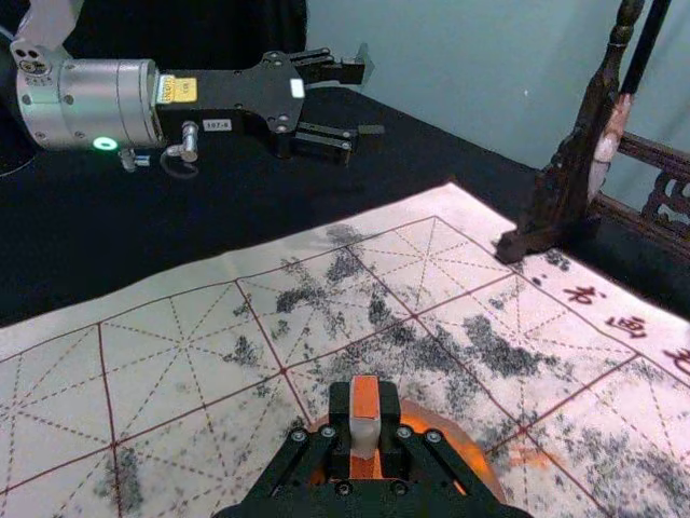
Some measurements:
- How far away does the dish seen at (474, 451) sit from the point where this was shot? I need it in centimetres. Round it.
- About 20 centimetres from the camera.
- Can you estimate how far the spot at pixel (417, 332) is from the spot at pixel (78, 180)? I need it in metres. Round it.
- I'd say 0.41 metres.
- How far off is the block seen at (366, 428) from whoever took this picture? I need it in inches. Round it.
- Somewhere near 6 inches.
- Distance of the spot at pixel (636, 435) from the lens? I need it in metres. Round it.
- Depth: 0.22 metres.
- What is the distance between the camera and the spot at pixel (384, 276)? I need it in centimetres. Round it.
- The depth is 33 centimetres.
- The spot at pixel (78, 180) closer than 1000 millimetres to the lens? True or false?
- True.
